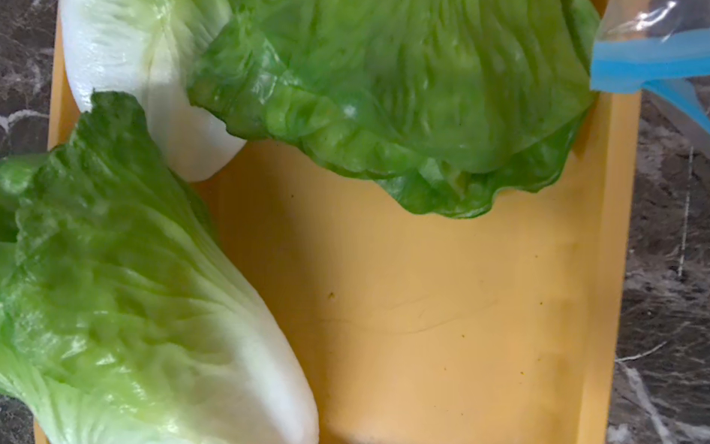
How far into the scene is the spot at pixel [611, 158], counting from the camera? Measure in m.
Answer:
The distance between the lens and the spot at pixel [611, 158] is 0.15 m.
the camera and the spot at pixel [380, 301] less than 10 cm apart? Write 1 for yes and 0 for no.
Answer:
0
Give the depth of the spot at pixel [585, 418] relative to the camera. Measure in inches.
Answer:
The spot at pixel [585, 418] sits 6 in from the camera.
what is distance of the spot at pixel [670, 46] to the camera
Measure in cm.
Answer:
In camera coordinates, the spot at pixel [670, 46] has a depth of 13 cm.
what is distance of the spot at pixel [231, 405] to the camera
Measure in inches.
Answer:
The camera is separated from the spot at pixel [231, 405] by 8 in.
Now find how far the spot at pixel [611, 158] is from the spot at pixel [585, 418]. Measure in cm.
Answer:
The spot at pixel [585, 418] and the spot at pixel [611, 158] are 7 cm apart.
